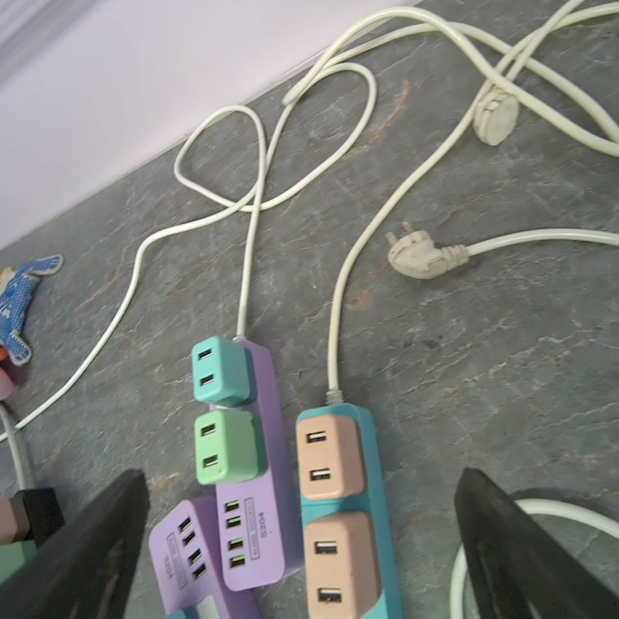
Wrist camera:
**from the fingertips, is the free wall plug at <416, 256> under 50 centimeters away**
Yes.

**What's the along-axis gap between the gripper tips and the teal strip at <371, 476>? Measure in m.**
0.098 meters.

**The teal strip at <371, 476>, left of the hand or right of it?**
Right.

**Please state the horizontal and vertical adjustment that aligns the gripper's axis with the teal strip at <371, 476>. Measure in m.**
Right 0.049 meters, down 0.126 meters.

